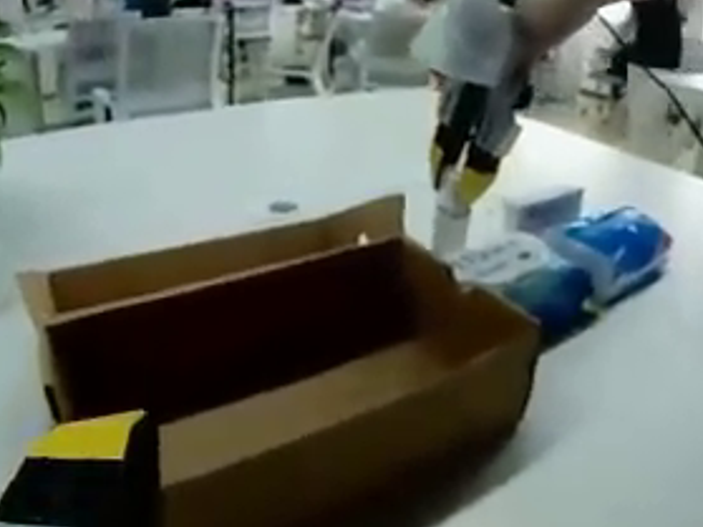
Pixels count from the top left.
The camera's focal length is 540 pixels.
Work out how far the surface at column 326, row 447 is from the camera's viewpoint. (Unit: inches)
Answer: 10.2in
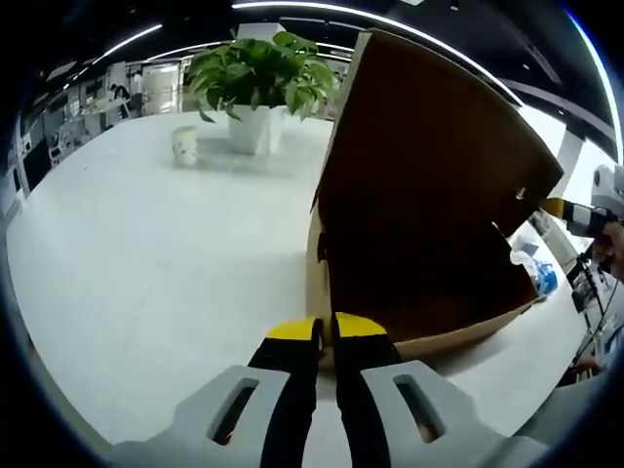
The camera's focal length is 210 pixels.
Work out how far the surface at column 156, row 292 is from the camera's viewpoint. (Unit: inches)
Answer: 6.8in
